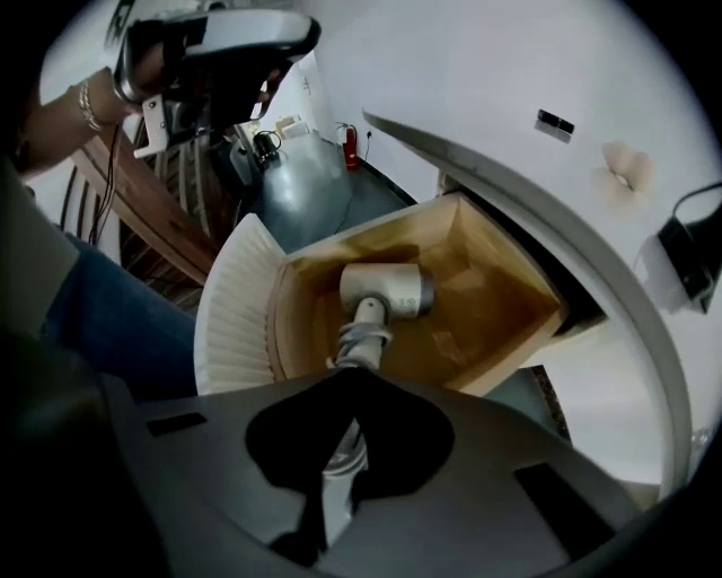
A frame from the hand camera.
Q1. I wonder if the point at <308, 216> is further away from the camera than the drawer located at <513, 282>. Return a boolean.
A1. True

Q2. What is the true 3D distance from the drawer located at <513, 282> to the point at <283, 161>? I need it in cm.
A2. Around 341 cm.

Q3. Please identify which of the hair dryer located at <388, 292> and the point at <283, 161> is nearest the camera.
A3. The hair dryer located at <388, 292>, by the look of it.

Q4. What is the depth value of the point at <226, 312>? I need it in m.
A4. Depth: 0.13 m.

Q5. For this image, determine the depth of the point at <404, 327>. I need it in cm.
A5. About 24 cm from the camera.

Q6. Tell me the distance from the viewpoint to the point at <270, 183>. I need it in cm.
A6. Roughly 200 cm from the viewpoint.

